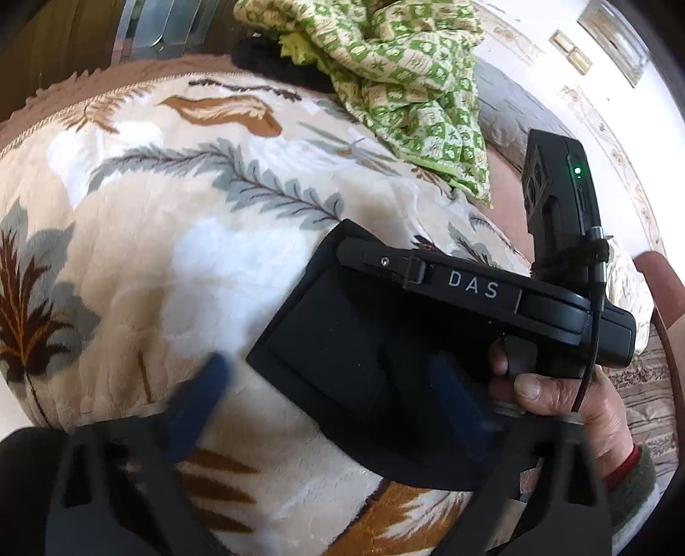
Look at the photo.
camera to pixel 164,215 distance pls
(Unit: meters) Roughly 0.129 meters
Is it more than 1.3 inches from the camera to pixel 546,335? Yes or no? Yes
